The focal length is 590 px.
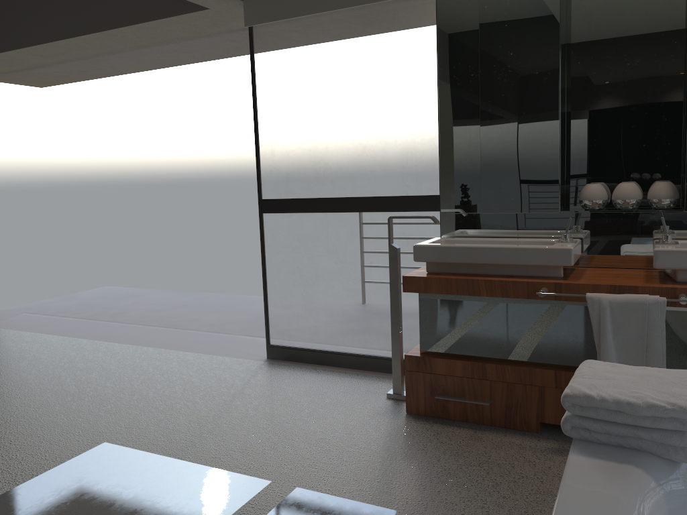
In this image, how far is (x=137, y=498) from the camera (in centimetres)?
229

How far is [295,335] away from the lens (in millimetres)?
9284

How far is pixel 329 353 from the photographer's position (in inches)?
150

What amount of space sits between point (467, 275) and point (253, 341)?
216cm

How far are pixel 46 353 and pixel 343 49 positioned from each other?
13.4ft

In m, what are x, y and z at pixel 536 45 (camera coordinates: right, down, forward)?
(0.95, -1.02, 2.94)

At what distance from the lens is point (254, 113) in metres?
3.85

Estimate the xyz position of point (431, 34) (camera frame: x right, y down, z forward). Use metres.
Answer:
(0.87, -2.14, 5.87)

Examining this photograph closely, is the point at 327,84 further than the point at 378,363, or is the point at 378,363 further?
the point at 327,84

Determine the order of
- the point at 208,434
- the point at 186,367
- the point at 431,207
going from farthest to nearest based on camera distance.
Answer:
the point at 186,367 > the point at 431,207 > the point at 208,434

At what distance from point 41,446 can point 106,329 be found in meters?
2.37

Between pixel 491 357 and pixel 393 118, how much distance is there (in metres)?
3.62

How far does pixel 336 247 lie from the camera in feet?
20.8

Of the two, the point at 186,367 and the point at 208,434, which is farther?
the point at 186,367

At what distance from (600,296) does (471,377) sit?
72 cm

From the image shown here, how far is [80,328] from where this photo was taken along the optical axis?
16.9 ft

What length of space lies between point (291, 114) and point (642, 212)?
14.6 ft

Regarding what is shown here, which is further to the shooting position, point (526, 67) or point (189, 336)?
point (189, 336)

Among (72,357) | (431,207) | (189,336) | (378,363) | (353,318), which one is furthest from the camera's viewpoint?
(353,318)

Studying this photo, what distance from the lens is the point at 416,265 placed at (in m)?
5.89

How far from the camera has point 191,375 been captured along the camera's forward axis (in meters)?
3.76

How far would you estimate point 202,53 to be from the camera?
16.7 feet

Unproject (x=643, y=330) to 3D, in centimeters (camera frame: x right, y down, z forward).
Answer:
(120, 32, 239)
